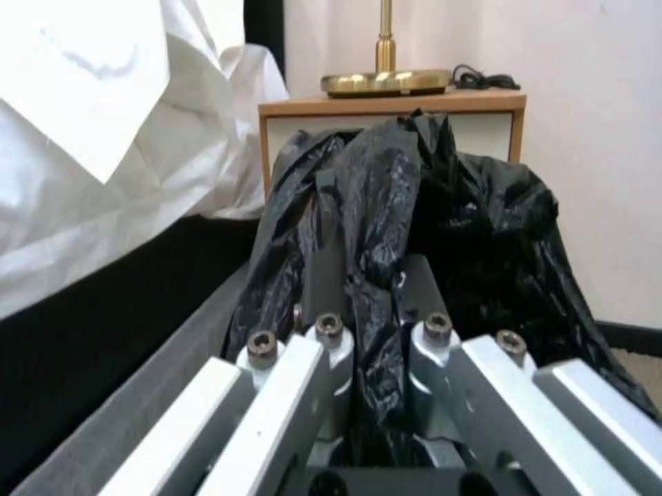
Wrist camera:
Range to point x=298, y=146? Use inches. Leave out the unit.
6.5
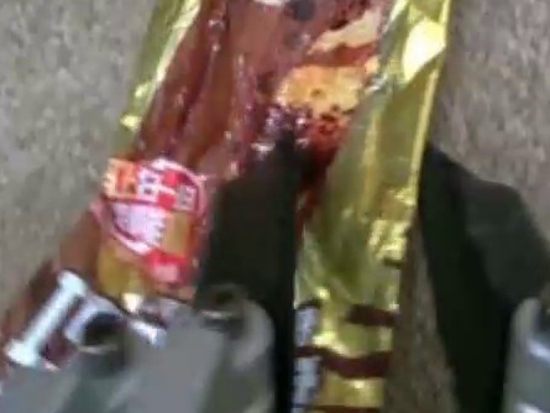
Range to point x=527, y=392? Use inches. Leave out the unit.
3.2
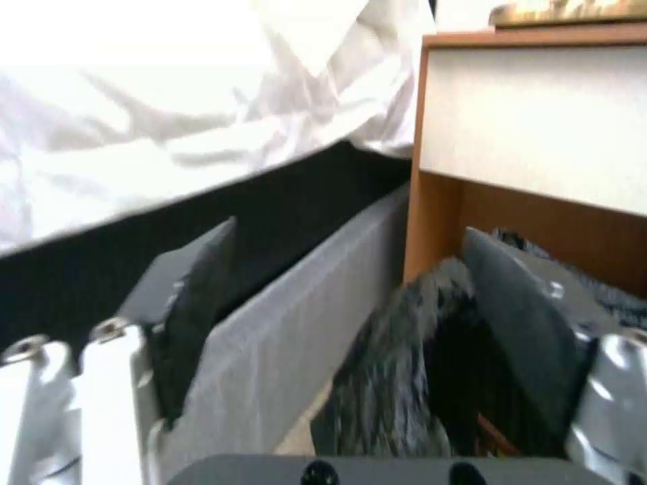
Range to point x=44, y=219? Use inches. Leave out the unit.
8.3
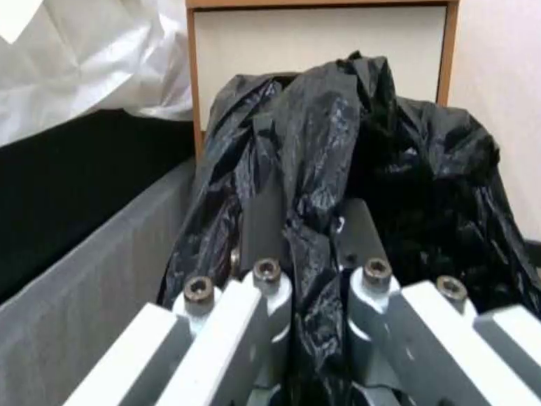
Range to point x=350, y=31? Use inches. Leave out the unit.
18.3
